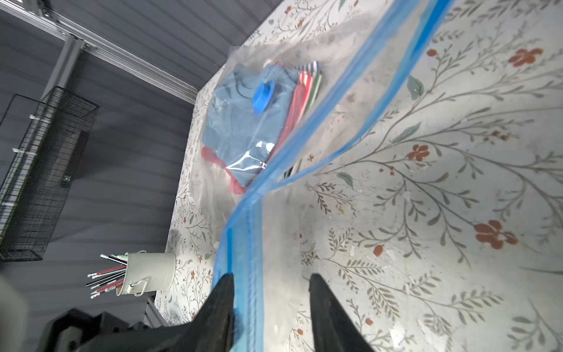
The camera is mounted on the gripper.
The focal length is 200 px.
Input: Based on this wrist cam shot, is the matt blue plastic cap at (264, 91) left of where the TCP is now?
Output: Yes.
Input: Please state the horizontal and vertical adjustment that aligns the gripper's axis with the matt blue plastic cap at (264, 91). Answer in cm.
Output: 1.4 cm to the left, 5.9 cm up.
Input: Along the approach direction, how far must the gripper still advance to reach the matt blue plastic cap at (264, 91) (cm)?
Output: About 24.2 cm.
